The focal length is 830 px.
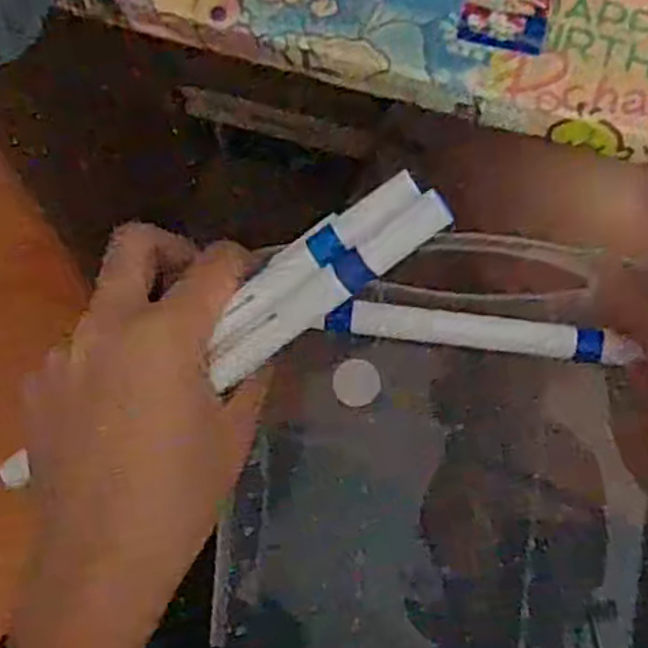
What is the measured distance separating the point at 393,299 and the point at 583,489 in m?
0.108

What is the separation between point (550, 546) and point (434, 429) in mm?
68

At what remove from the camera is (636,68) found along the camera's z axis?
11.78 inches

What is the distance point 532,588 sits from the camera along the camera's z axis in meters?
0.329

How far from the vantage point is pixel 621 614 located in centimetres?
31.6

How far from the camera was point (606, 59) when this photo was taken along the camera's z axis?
300 mm

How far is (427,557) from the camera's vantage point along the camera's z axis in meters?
0.340

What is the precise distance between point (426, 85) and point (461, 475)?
0.152 meters

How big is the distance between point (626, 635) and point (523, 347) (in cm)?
12.2

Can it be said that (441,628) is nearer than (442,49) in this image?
No

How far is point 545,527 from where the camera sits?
33.0 cm

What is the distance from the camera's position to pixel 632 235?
321 millimetres

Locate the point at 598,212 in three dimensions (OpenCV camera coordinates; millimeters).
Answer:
(106, -41, 326)

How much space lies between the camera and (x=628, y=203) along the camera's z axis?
322 mm

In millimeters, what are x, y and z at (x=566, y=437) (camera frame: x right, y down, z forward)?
(97, 46, 326)

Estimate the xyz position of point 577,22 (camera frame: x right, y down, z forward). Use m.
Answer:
(0.089, -0.103, 0.306)

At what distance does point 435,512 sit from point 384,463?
1.19 inches

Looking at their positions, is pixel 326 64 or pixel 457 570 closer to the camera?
pixel 326 64

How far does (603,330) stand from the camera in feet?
1.033

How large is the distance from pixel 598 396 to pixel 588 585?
0.078 m
